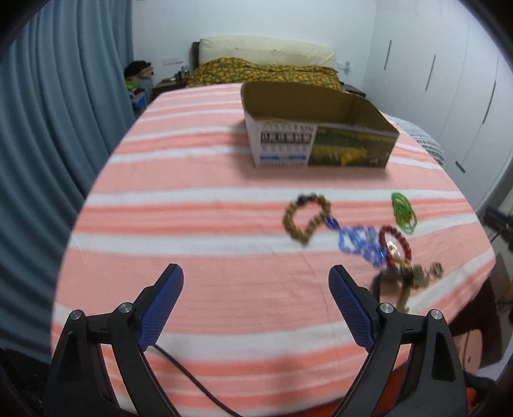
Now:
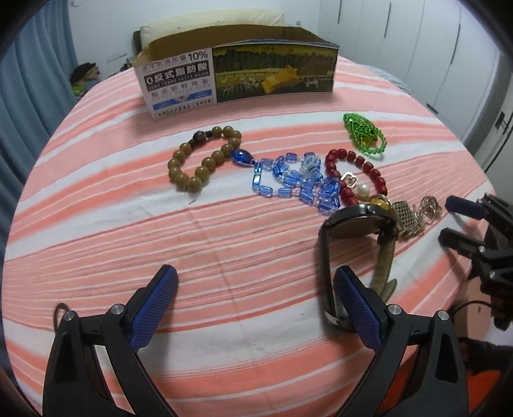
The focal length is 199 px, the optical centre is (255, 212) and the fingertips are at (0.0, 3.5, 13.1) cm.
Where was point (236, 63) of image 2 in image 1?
[329, 139]
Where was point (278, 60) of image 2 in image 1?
[356, 142]
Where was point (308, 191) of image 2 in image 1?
[368, 253]
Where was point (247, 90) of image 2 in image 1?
[329, 161]
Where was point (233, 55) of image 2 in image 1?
[329, 134]
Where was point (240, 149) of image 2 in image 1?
[332, 217]
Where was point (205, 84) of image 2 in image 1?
[304, 150]
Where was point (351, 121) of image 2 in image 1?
[396, 201]
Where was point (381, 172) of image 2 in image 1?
[410, 243]
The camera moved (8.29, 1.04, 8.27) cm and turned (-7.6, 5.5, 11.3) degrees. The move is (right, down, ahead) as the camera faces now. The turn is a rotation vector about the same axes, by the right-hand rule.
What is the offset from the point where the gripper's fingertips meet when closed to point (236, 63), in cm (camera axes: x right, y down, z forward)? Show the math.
Same point in image 1: (329, 139)
Lens distortion: too large to triangulate
Estimated depth ~ 18.3 cm
Right of the camera ~ -2.2 cm
Down from the camera ~ -17.5 cm
Offset = (right, down, depth) - fingertips = (-2.2, -17.5, 18.3) - (0.0, 3.5, 13.1) = (-2.2, -21.0, 5.2) cm
If I closed now, would that point be between the fingertips? no
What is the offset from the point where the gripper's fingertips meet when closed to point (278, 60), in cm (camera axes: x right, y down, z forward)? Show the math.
Same point in image 1: (356, 142)
Lens distortion: too large to triangulate
Estimated depth ~ 19.4 cm
Right of the camera ~ 2.8 cm
Down from the camera ~ -19.1 cm
Offset = (right, down, depth) - fingertips = (2.8, -19.1, 19.4) - (0.0, 3.5, 13.1) = (2.8, -22.6, 6.3) cm
If I closed now, would that point be between the fingertips? no
